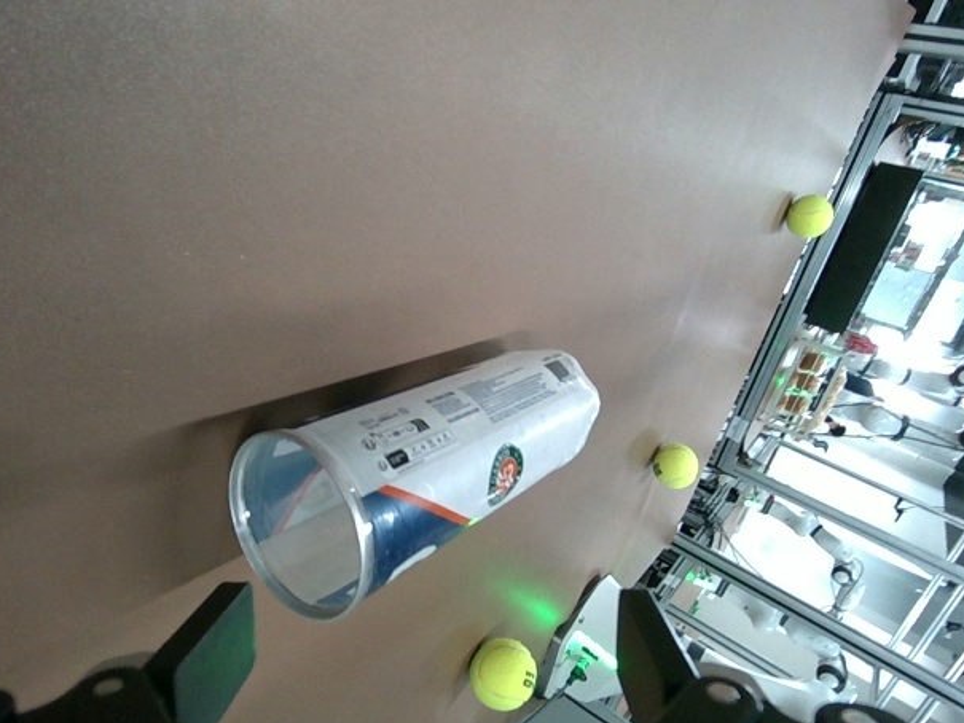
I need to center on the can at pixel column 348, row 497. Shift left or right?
Looks like left.
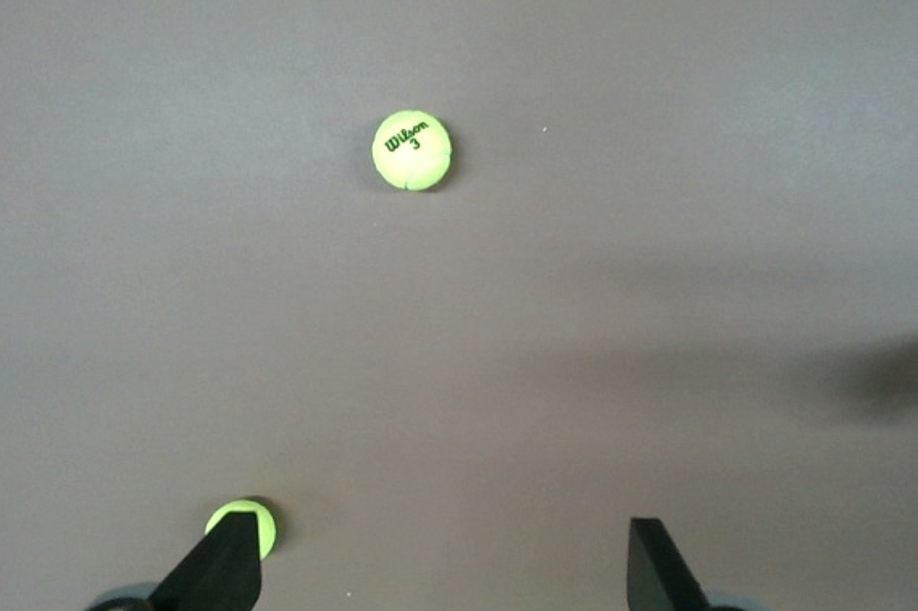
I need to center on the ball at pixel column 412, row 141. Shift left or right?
Looks like left.
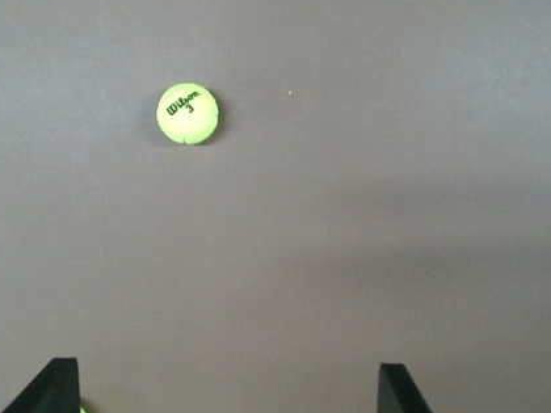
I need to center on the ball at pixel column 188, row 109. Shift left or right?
Looks like left.
